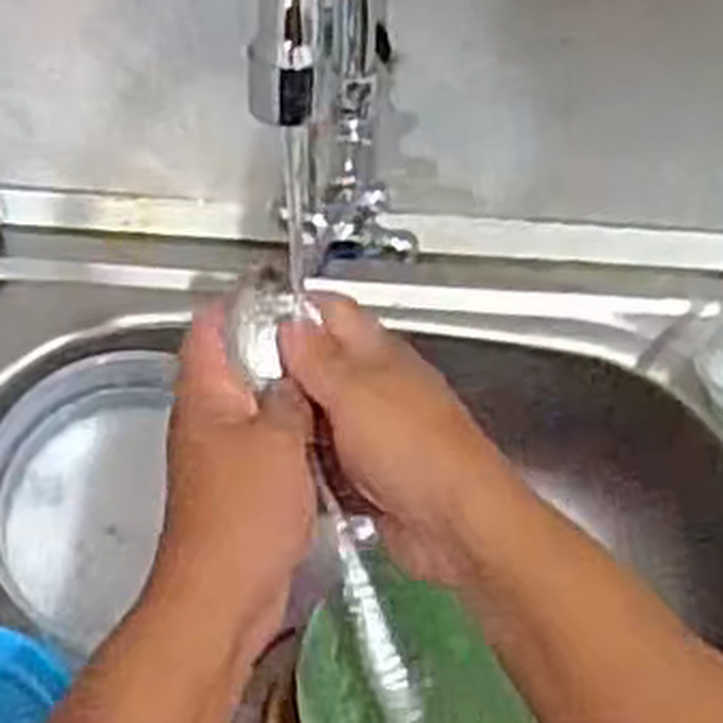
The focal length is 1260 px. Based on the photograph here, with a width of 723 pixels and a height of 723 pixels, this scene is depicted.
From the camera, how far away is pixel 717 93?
59.4 cm

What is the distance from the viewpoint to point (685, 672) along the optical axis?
0.377 m

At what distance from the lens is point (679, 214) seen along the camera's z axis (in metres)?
0.663

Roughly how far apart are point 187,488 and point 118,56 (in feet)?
0.849

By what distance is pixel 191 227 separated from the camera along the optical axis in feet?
2.243

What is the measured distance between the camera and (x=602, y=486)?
721 mm

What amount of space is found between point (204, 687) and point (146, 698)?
0.019 m

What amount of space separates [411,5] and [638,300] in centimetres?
21.2

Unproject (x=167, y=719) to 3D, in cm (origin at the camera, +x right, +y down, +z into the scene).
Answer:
(-6.0, 10.8, 39.2)

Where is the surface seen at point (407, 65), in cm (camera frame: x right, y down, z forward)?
(2.2, -14.2, 59.2)

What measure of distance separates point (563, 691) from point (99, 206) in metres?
0.402

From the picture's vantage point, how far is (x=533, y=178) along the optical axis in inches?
25.47

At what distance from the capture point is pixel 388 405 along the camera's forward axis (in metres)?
0.429

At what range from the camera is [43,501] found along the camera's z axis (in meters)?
0.615

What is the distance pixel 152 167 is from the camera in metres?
0.677

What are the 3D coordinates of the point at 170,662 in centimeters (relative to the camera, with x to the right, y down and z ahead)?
(-6.0, 9.3, 40.0)
